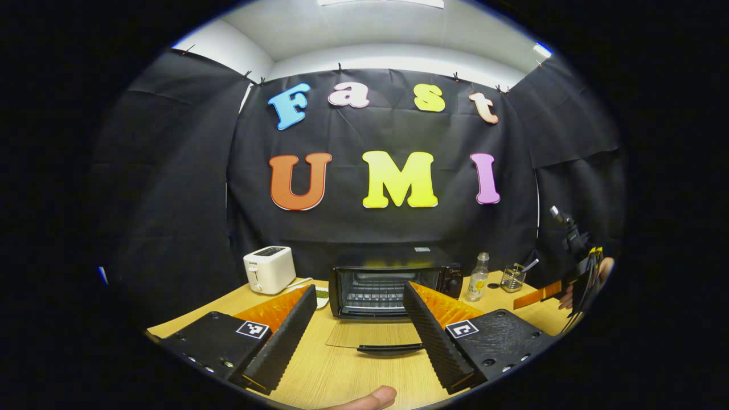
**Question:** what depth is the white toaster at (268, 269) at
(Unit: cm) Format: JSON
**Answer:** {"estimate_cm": 49.0}

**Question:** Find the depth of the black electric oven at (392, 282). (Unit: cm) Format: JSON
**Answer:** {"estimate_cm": 57.6}

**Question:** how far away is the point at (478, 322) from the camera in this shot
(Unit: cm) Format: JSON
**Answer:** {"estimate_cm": 6.0}

